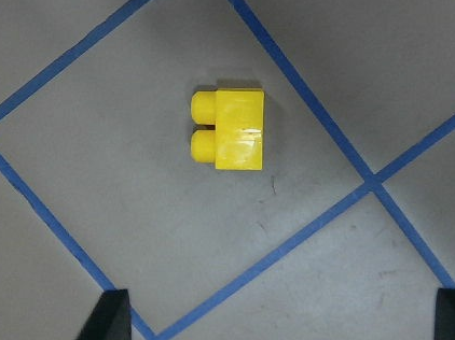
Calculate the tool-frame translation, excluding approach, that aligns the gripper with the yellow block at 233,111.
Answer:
left by 2.4 cm and up by 3.8 cm
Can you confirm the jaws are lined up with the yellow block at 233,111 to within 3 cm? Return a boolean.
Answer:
false
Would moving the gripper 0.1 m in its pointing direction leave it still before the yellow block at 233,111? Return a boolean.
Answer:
true
